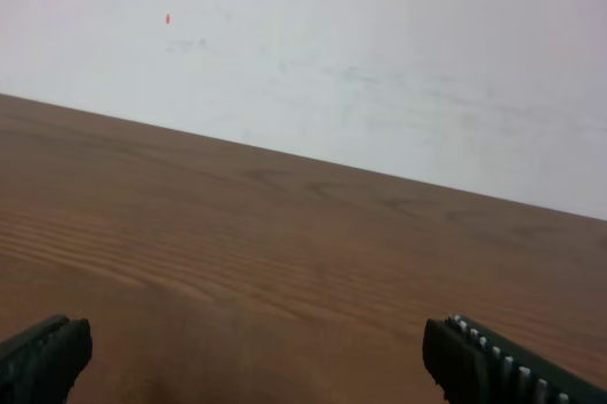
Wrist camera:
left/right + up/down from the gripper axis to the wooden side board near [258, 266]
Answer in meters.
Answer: 0.001 meters to the left and 0.153 meters down.
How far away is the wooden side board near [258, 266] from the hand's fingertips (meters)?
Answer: 0.292 meters.
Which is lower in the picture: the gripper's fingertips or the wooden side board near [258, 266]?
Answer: The gripper's fingertips.
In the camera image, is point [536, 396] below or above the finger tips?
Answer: Below.
